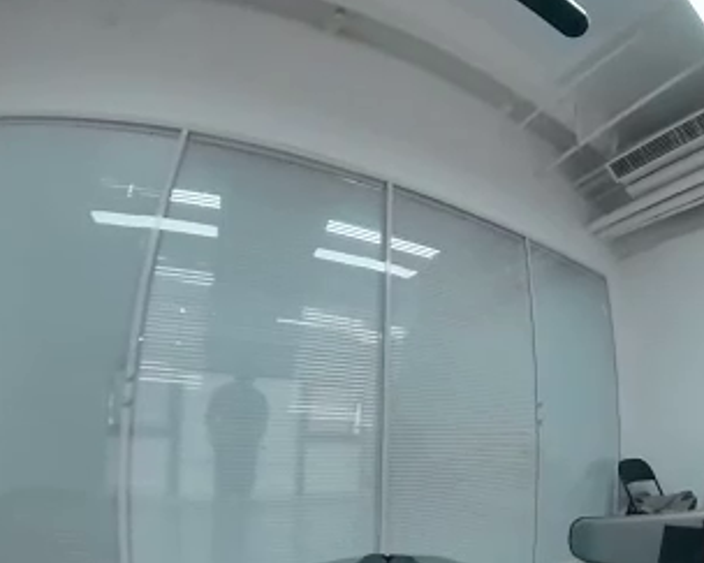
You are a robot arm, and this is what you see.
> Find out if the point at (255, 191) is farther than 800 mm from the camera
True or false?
true
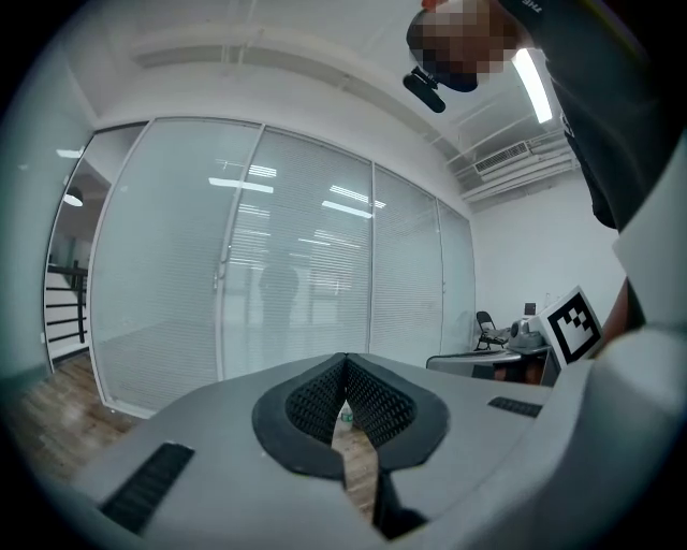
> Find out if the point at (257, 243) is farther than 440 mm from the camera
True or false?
true
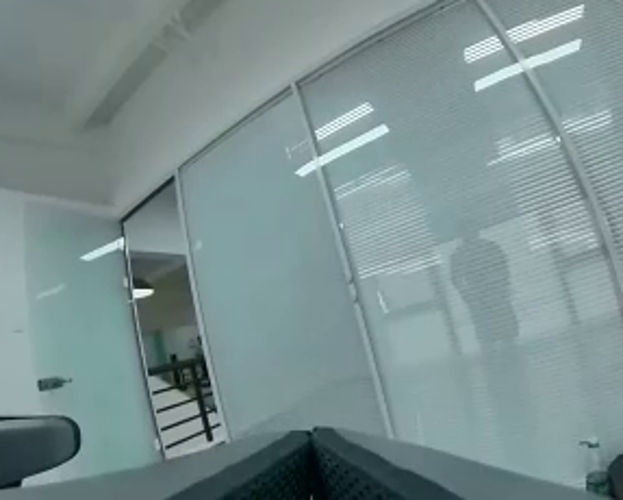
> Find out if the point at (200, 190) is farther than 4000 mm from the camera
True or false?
false
